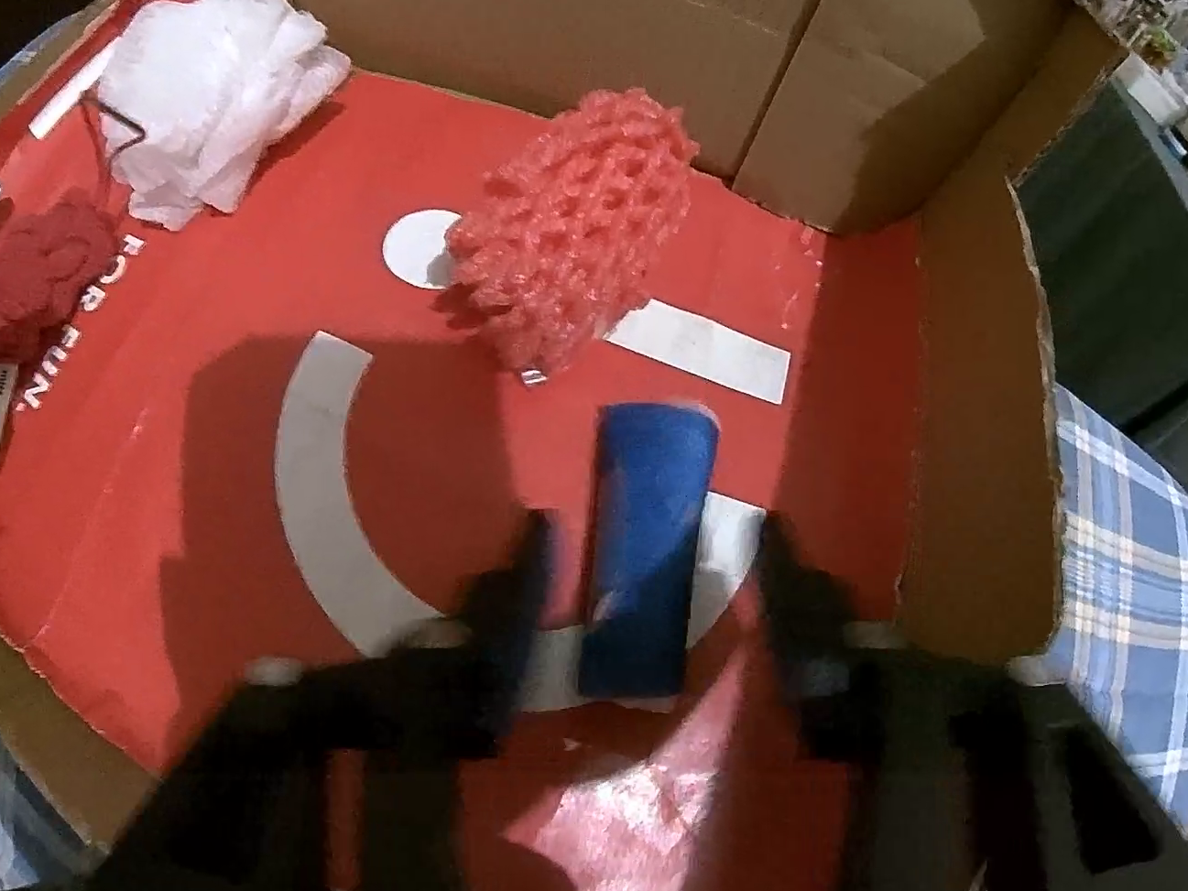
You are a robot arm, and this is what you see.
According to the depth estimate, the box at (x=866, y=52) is 14.6cm from the camera.
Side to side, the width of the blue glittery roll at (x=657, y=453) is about 2.4cm.
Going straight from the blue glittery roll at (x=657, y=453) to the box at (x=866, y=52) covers 13.7cm.
